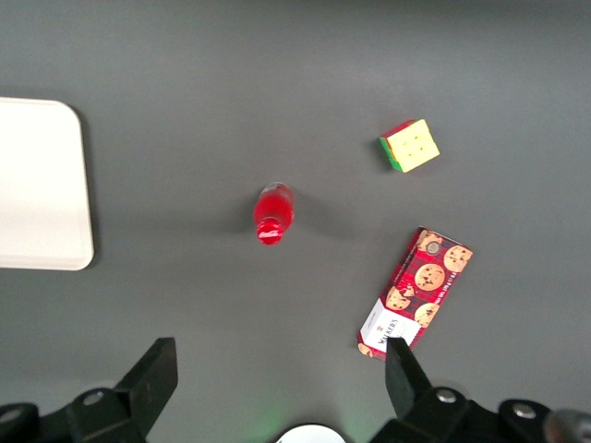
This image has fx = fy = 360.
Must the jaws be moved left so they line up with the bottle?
Yes.
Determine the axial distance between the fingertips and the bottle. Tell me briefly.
Something like 28.9 cm.
